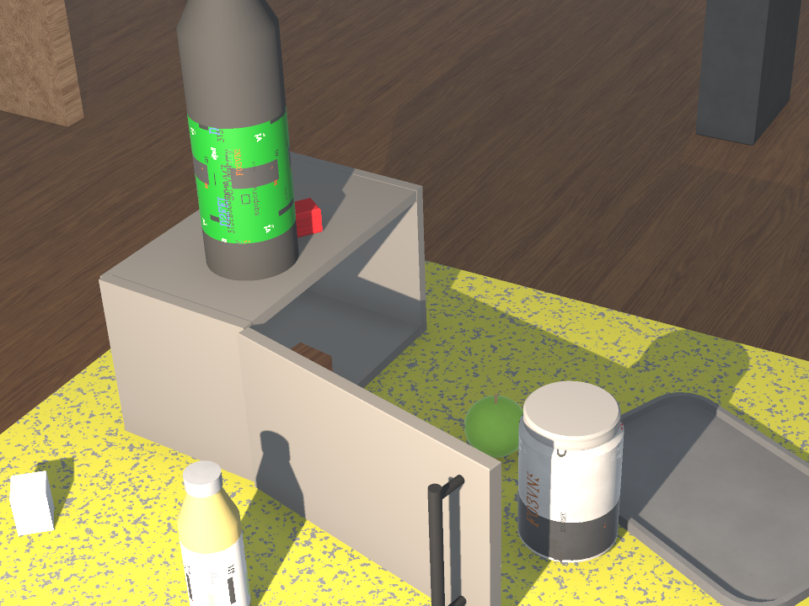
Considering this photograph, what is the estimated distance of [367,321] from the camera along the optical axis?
60.81 inches

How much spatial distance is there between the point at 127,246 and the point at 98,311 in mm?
284

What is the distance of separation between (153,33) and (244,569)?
353.7 cm

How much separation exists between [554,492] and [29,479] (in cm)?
47.6

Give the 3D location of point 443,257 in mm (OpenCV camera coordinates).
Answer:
(90, -105, 3242)

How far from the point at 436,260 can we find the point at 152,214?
2.423 feet

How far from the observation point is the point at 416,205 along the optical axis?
1.455 metres

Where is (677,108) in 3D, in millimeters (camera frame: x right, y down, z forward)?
(745, -533, 3870)

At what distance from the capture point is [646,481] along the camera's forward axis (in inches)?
51.84

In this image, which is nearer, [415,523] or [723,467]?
[415,523]

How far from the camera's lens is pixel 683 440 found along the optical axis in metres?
1.365

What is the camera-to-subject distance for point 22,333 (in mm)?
3032

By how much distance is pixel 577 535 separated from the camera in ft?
3.963

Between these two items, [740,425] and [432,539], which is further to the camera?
[740,425]

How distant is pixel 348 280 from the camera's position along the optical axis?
156.1cm

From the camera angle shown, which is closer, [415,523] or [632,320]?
[415,523]

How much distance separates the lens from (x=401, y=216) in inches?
58.00
